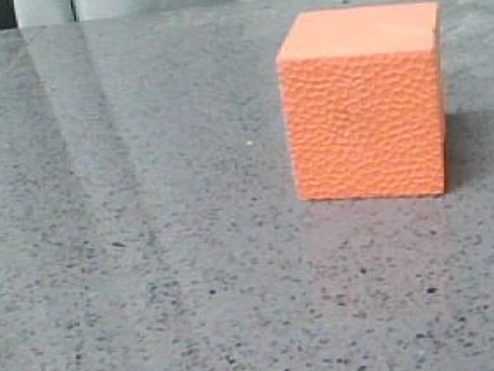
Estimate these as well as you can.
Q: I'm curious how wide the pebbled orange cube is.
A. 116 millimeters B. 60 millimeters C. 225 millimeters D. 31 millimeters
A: B. 60 millimeters
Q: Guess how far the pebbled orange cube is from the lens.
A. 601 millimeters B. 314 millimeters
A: B. 314 millimeters
